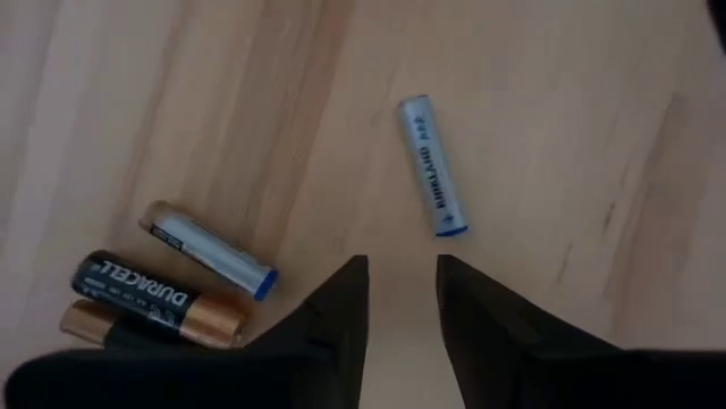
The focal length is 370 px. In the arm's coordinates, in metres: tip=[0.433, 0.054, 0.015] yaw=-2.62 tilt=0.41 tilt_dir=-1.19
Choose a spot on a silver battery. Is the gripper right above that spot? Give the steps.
Silver battery: at (432, 167)
Going straight down, the gripper lands at: (395, 268)
Gap right in the image ≈ 0.010 m
Gap up in the image ≈ 0.032 m
Image right, in the arm's axes = (cos(yaw), sin(yaw)) = (cos(-2.62), sin(-2.62)) = (-0.867, -0.498)
Image up, in the arm's axes = (-sin(yaw), cos(yaw)) = (0.498, -0.867)
Move = gap right × image right + gap up × image up = 0.010 × (-0.867, -0.498) + 0.032 × (0.498, -0.867) = (0.007, -0.033) m
Goal = tip + move = (0.433, 0.054) + (0.007, -0.033) = (0.440, 0.021) m
Distance to move = √(0.007² + (-0.033)²) = 0.034 m
Lined up (within 0.02 m)? 0.034 ≥ 0.02, so no
